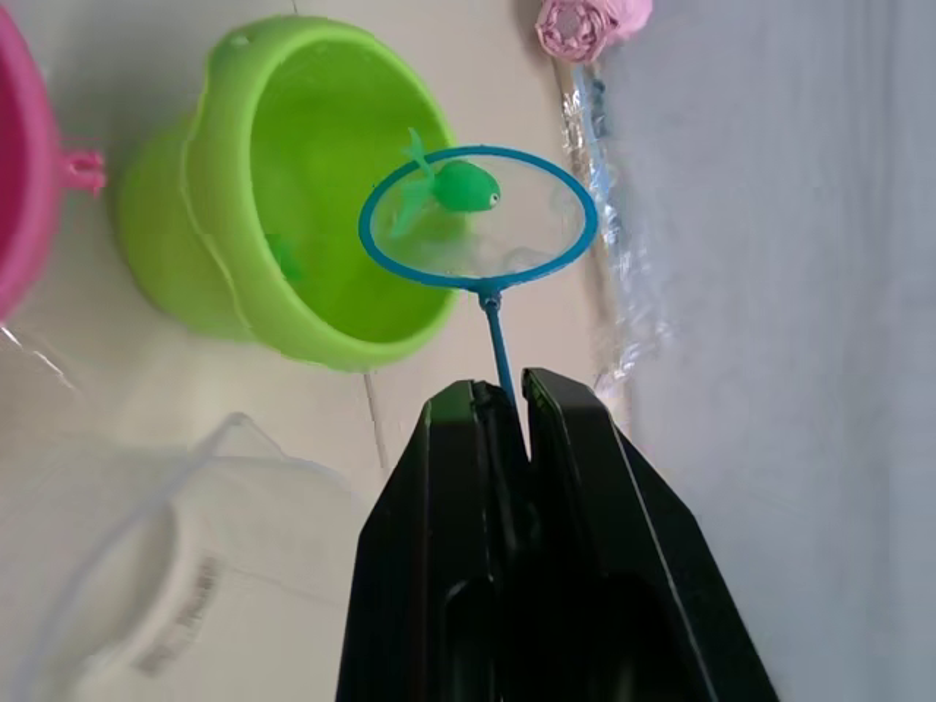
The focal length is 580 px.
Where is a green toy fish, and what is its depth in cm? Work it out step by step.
Position in the image: (459, 186)
Edge pixels: (406, 184), (498, 198)
Apparent size = √((498 − 406)² + (198 − 184)²) = 93 px
Real size ≈ 3.1 cm
Depth = focal length × real size / apparent size = 580 × 3.1 / 93 = 19.3 cm
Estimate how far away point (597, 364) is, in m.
0.552
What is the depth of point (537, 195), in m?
0.196
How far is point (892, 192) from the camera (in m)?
0.530
